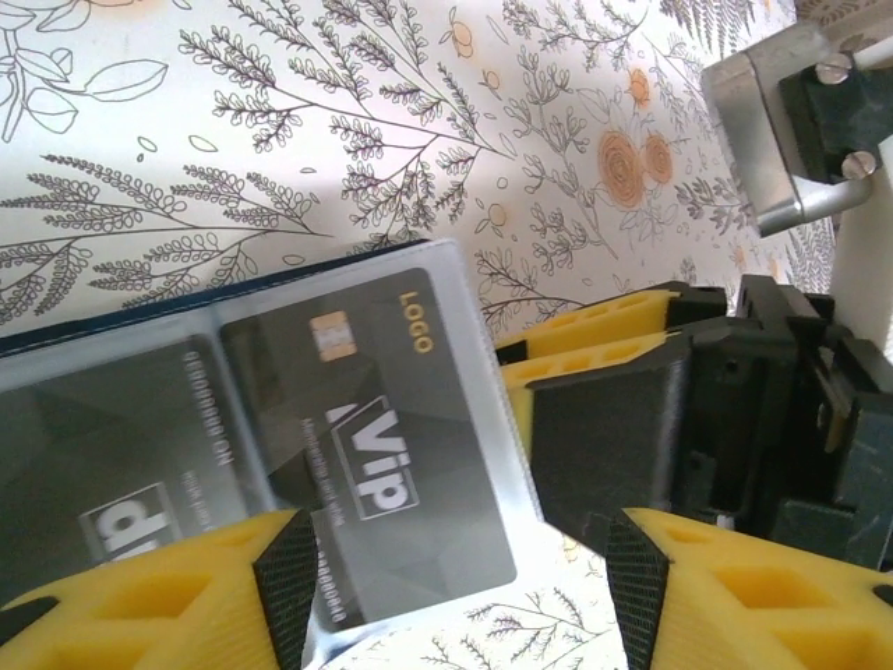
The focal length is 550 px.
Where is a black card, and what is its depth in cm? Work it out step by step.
Pixel: (349, 383)
Opposite edges: (323, 296), (416, 609)
Apparent size = sqrt((416 - 323)**2 + (609 - 296)**2) = 327 px
Real size ~ 8.1 cm
Distance = focal length * real size / apparent size = 550 * 8.1 / 327 = 13.6 cm
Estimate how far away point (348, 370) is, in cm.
12.5
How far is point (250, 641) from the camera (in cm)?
6.8
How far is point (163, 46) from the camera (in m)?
0.135
